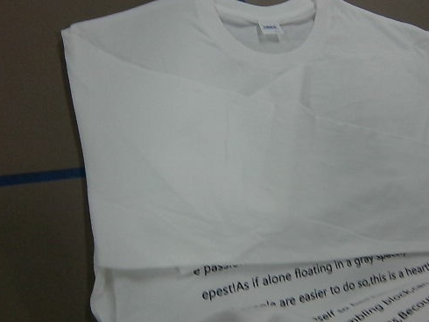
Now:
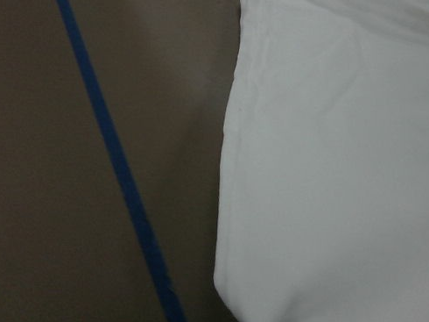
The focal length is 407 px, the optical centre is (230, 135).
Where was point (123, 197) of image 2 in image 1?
out of view
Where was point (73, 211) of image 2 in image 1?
out of view
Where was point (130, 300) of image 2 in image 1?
out of view
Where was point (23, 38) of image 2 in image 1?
out of view
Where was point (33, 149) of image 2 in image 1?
out of view
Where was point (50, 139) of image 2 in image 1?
out of view
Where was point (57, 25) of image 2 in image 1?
out of view
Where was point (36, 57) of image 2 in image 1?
out of view
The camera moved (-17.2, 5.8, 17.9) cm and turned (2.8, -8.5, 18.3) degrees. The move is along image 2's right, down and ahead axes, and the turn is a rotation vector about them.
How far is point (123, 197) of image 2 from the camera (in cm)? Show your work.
Match in image 1: out of view, so can't triangulate
Depth by eye ≈ 26.2 cm
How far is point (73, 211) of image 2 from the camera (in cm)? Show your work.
Match in image 1: out of view, so can't triangulate
Depth by eye ≈ 26.0 cm
